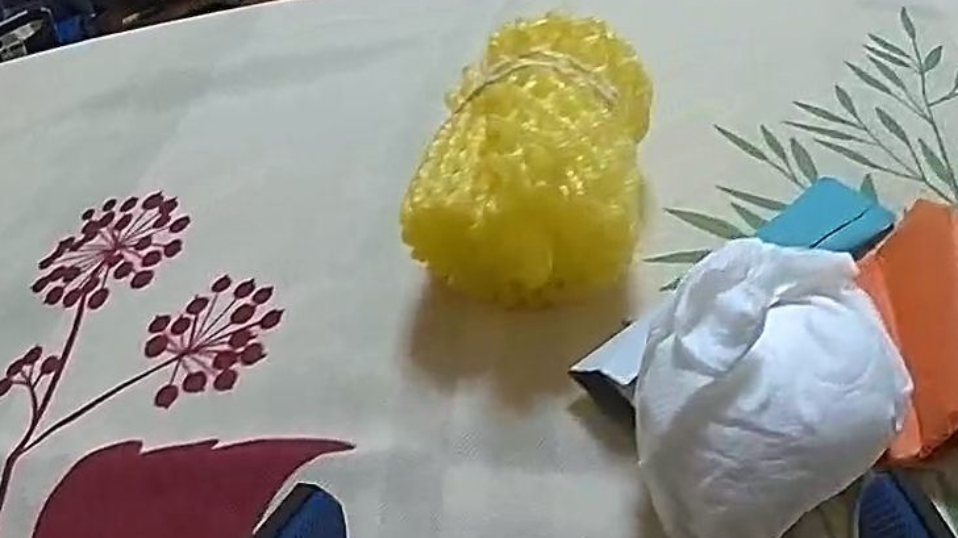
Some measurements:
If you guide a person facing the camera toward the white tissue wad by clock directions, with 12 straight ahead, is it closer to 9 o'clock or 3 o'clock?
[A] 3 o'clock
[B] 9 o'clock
B
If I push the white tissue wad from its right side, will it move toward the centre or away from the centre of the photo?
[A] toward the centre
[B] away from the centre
A
